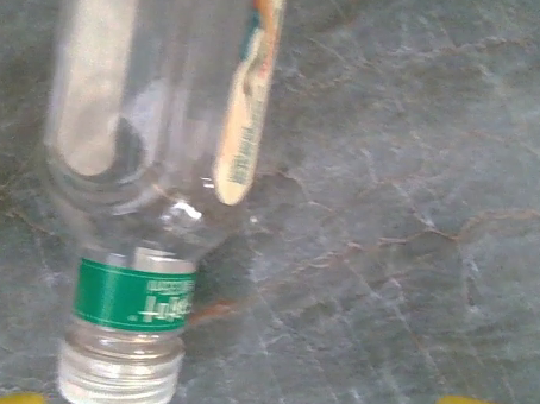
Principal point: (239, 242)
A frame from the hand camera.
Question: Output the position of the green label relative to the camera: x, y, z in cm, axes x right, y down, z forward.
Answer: [-3.8, 1.8, 14.6]

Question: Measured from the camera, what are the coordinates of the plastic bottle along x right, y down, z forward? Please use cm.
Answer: [-2.5, -5.0, 14.9]

